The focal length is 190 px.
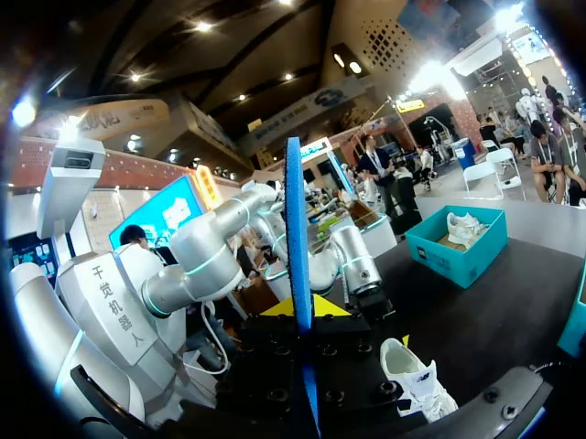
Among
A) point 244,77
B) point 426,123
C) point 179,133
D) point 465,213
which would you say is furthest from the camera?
point 426,123

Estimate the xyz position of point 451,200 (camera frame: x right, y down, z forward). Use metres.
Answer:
(1.113, -0.184, 1.160)

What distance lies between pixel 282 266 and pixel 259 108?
6.626 meters

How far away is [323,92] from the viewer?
5718mm

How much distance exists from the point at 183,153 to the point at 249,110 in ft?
9.933

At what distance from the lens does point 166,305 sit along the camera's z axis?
1.167 feet

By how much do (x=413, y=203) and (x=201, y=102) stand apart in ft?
19.870

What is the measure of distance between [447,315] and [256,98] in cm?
717.9

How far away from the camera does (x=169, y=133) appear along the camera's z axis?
137.16 inches

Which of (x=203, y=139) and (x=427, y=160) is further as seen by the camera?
(x=203, y=139)

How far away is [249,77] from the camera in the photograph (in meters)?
4.395

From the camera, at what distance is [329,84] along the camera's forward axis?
5587mm

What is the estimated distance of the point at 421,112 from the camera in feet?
15.706

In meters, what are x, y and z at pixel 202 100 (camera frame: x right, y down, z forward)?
(-3.091, -3.734, 4.256)

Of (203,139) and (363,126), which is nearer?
(203,139)

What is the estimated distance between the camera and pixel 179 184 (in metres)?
1.271

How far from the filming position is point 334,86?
5505mm
